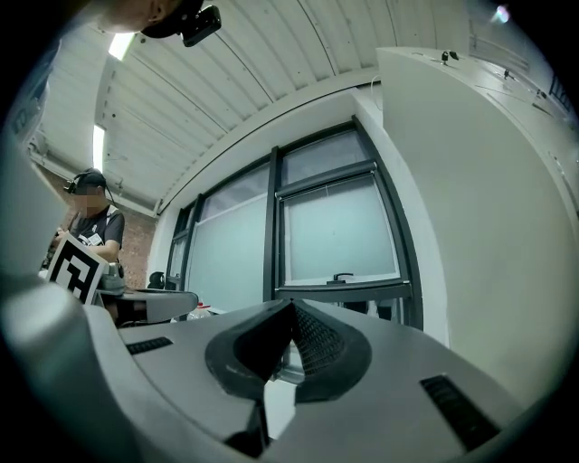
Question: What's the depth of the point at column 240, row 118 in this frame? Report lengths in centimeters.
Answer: 132.2

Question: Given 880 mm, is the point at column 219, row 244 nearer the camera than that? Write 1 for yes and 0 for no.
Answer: 0

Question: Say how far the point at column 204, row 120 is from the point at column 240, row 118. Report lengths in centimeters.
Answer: 47.5

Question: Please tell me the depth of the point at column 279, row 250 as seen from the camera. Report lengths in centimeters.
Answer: 102.8

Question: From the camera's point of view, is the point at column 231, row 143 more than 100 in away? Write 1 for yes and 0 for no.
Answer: 0

